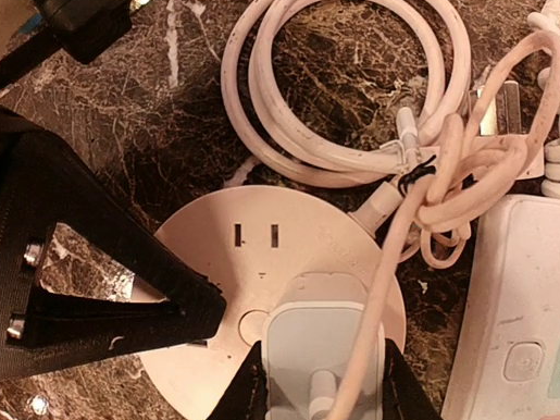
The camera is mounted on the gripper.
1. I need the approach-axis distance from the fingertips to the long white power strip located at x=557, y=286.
2.1cm.
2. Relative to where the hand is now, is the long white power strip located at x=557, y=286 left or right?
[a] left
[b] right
b
